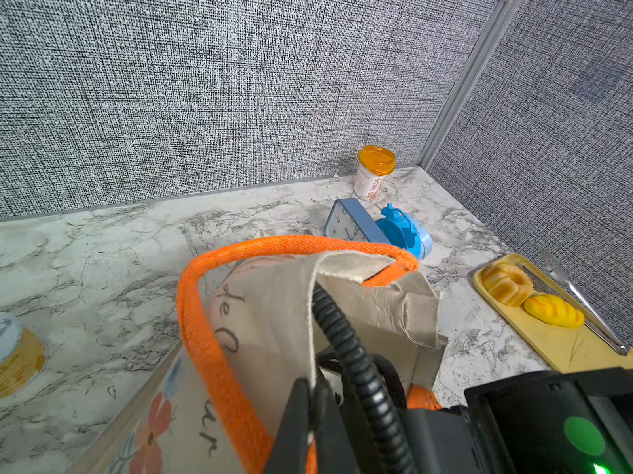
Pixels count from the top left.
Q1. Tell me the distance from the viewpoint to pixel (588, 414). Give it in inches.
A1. 6 in

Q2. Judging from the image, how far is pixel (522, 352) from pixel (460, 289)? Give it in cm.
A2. 14 cm

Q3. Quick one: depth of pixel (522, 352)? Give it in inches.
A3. 20 in

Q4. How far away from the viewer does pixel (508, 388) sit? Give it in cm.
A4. 16 cm

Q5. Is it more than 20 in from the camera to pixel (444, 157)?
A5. yes

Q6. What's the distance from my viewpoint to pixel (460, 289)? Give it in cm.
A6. 58 cm

